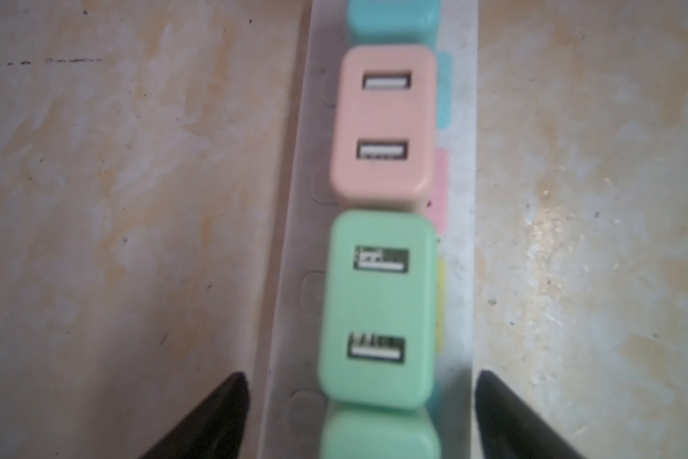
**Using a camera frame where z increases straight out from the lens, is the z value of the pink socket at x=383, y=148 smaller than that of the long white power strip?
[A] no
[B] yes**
B

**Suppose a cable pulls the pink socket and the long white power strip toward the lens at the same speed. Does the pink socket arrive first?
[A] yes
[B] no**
A

